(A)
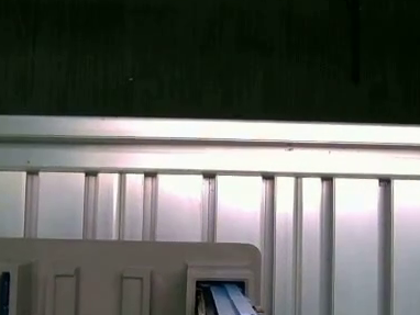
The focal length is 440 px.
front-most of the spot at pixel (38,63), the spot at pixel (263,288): the spot at pixel (263,288)
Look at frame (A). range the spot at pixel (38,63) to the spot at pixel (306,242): 1056mm
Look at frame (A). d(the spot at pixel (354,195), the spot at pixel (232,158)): 86mm
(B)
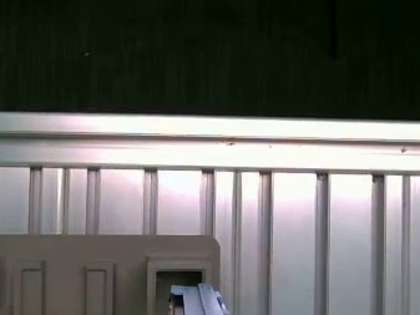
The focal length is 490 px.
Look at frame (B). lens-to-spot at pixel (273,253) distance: 342mm
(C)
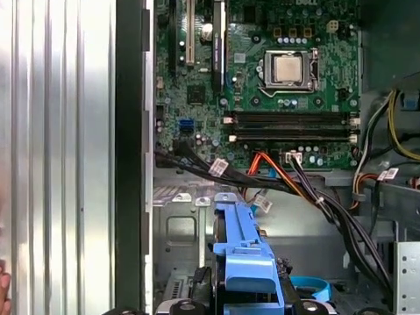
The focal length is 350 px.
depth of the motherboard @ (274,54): 404mm
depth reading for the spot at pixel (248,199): 372mm
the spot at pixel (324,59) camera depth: 410mm
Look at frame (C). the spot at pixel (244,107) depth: 410mm
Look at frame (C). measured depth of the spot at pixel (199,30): 404mm
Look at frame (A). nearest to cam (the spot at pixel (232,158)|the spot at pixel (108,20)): the spot at pixel (232,158)
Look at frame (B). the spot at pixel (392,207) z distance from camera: 352mm
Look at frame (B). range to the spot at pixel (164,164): 342mm
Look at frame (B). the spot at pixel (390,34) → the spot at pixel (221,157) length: 1042mm
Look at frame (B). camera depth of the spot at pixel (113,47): 1190mm
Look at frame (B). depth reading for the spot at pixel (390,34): 1247mm
